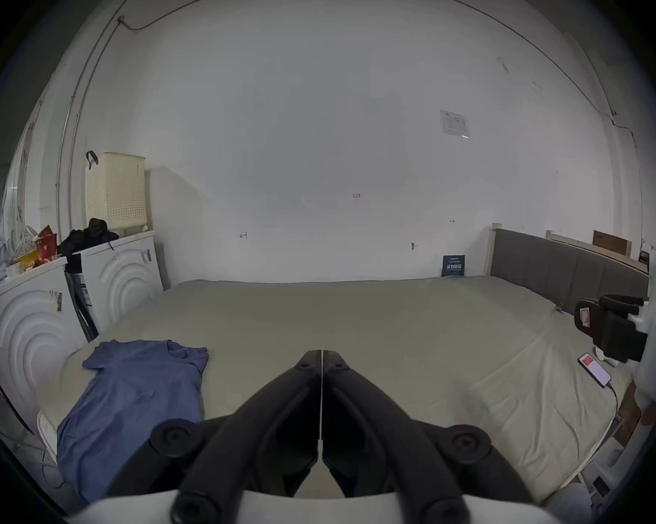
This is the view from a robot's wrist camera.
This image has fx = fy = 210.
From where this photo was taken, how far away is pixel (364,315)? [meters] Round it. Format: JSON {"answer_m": 0.76}
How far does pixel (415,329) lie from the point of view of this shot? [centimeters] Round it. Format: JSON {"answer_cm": 63}
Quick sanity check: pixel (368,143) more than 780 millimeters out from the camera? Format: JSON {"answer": true}
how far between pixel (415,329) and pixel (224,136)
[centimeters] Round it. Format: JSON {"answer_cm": 134}
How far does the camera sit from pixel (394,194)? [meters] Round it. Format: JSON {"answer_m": 1.09}
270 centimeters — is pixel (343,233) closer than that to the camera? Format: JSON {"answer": true}
